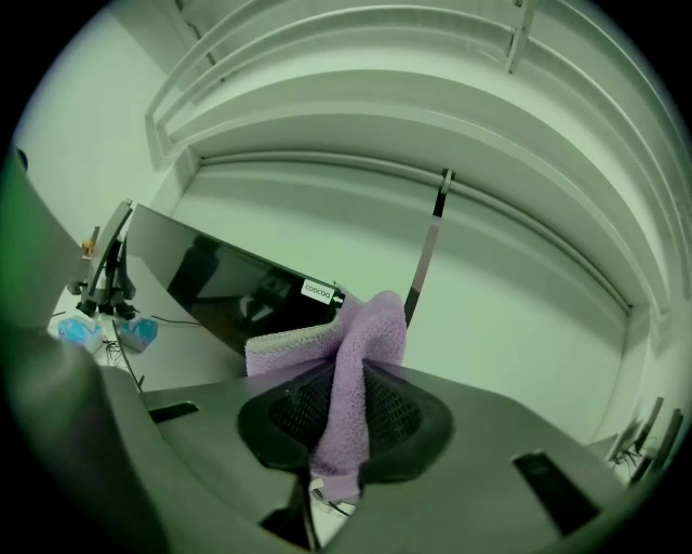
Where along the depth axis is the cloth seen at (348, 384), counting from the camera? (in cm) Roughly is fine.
9

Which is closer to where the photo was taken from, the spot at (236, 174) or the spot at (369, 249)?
spot at (369, 249)

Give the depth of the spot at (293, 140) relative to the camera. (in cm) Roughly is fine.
64

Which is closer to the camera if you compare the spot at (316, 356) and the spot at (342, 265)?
spot at (316, 356)

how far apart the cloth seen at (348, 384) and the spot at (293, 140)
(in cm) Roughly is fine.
96

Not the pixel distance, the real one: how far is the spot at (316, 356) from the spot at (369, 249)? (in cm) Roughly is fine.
50

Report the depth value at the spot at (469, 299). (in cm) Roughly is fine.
49

